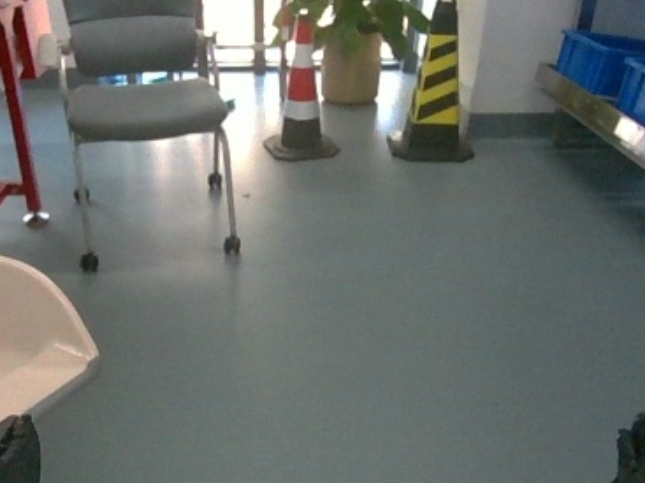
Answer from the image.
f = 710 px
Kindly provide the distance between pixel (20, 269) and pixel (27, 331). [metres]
About 0.036 metres
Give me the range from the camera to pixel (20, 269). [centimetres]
About 25.9 centimetres
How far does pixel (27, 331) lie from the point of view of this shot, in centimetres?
About 23.2 centimetres
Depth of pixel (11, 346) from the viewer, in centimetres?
About 23.3 centimetres
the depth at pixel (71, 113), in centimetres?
About 205.0 centimetres
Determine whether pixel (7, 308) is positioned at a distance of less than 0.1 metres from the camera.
No
